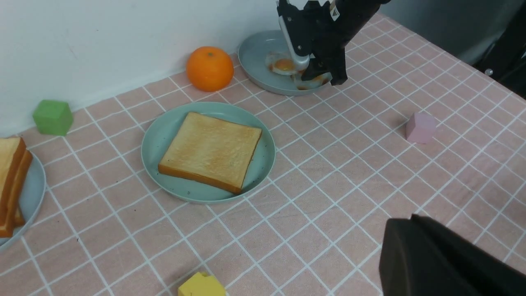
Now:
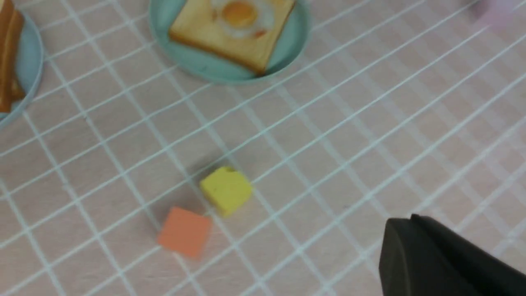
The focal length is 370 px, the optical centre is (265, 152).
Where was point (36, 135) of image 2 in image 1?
[31, 257]
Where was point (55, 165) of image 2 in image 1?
[45, 283]
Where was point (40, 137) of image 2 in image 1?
[35, 259]
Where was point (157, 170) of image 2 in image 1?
[139, 282]
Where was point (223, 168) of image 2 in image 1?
[198, 273]
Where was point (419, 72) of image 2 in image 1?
[365, 182]
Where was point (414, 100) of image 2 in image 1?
[363, 205]
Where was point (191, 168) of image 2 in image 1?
[169, 278]
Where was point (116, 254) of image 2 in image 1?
out of view
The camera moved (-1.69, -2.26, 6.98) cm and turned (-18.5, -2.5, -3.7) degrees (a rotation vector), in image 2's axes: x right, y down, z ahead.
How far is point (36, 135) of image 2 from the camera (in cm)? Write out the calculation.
Match in image 1: (31, 257)
Lens distortion: small
Corrected for the turn = (31, 257) rotated by (18.5, 2.5, 3.7) degrees = (58, 120)
Shift in x = 58 − 36 = 22 px
Pixels from centre = 58 − 265 = -207 px
Depth = (focal length × move right − pixels from centre × move ahead) / shift = (370 × (-1.69) − (-207) × 6.98) / 22 = (-625.3 − (-1444.86)) / 22 = 819.56 / 22 = 37.3 cm
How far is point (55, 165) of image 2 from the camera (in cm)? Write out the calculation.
Match in image 1: (45, 283)
Lens distortion: small
Corrected for the turn = (45, 283) rotated by (18.5, 2.5, 3.7) degrees = (73, 144)
Shift in y = 144 − 165 = -21 px
Pixels from centre = 144 − 152 = -8 px
Depth = (focal length × move down − pixels from centre × move ahead) / shift = (370 × (-2.26) − (-8) × 6.98) / (-21) = (-836.2 − (-55.84)) / (-21) = -780.36 / (-21) = 37.2 cm
